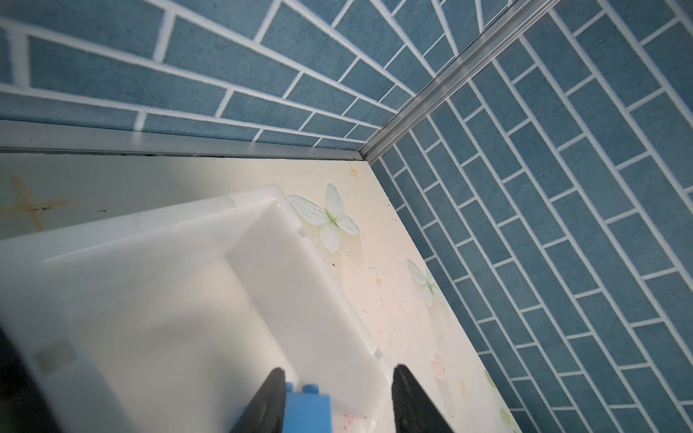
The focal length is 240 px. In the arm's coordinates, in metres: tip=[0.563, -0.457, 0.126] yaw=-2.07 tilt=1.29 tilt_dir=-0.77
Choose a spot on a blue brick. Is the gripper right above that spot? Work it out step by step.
Blue brick: pixel (73, 71)
Spot straight below the gripper: (227, 401)
Gap right in the image ≈ -0.157 m
Gap up in the image ≈ 0.147 m
Image right, in the arm's axes = (cos(yaw), sin(yaw)) = (cos(-2.07), sin(-2.07)) = (-0.479, -0.878)
Image up, in the arm's axes = (-sin(yaw), cos(yaw)) = (0.878, -0.479)
Move = gap right × image right + gap up × image up = -0.157 × (-0.479, -0.878) + 0.147 × (0.878, -0.479) = (0.204, 0.067) m
New position = tip + move = (0.563, -0.457) + (0.204, 0.067) = (0.767, -0.390) m
Distance to move = √(0.204² + 0.067²) = 0.215 m
Lined up (within 0.02 m)? 0.215 ≥ 0.02, so no
